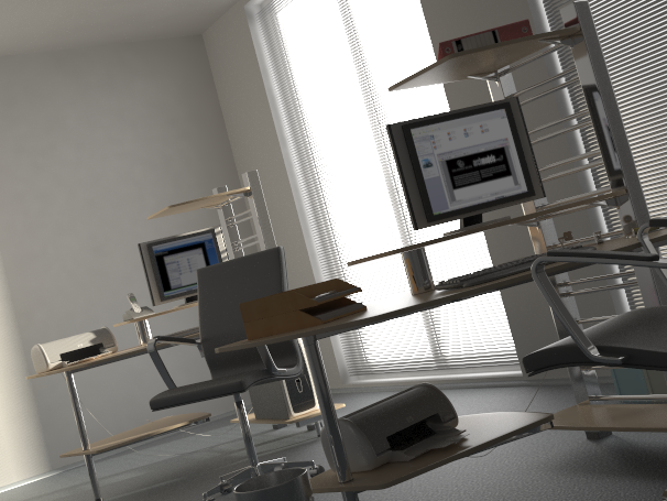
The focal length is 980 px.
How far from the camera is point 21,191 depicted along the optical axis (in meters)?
6.98

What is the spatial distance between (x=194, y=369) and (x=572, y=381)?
4.15m

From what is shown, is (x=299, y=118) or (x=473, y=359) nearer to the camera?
(x=473, y=359)

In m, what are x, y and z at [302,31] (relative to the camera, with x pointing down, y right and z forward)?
(-1.52, -0.22, 6.72)

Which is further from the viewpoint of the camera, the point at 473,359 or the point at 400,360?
the point at 400,360

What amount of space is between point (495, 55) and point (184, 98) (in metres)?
4.66

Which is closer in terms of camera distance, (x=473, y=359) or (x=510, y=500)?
(x=510, y=500)

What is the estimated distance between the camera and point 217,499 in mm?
4511

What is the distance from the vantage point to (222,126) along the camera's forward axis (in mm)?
7826

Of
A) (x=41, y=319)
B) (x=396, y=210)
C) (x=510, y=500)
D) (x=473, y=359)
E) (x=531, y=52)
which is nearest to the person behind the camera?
(x=510, y=500)

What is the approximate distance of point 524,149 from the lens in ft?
11.4

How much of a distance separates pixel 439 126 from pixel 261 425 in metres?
3.62

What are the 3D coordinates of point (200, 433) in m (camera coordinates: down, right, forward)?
(1.28, -0.93, 6.93)

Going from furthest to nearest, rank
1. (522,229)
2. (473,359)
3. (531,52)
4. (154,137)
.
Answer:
(154,137)
(473,359)
(522,229)
(531,52)

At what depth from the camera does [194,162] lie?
25.1 feet

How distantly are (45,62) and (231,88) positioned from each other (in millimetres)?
1415

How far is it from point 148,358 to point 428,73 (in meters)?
4.44

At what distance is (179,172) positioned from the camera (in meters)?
7.59

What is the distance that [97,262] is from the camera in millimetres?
7171

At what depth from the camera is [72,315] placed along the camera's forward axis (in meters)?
7.03

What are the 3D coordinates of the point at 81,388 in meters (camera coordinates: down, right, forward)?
(0.98, -1.79, 6.99)

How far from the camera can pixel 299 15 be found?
21.9 feet

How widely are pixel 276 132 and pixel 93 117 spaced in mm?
1416
